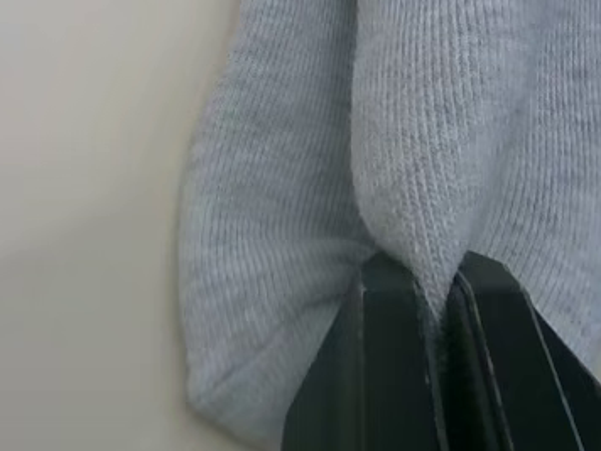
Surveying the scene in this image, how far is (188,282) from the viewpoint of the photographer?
9.9 cm

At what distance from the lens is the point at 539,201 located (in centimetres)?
10.3

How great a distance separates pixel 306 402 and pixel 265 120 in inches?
2.06

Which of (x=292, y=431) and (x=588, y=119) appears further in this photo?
(x=588, y=119)

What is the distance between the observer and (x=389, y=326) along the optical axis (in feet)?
0.23

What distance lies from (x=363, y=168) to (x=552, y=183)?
0.03m

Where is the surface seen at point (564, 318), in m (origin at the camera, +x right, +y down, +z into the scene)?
(0.041, 0.015, 0.101)

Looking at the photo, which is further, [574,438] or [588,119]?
[588,119]

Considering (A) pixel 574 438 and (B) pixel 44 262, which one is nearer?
(A) pixel 574 438

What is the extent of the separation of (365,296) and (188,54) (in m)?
0.06

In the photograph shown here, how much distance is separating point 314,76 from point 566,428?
0.227 feet

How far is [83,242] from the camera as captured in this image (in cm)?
10.0

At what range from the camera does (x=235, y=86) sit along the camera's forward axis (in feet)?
0.35

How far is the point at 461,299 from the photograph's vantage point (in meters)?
0.07

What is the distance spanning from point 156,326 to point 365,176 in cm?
3.8

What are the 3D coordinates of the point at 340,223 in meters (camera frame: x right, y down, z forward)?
(0.006, 0.000, 0.103)

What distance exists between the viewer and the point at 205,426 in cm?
9.8

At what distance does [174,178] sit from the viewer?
106 mm

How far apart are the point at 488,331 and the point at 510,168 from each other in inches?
1.63

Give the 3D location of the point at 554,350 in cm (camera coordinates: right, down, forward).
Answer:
(2.7, 1.3, 6.8)

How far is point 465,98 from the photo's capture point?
0.09 metres
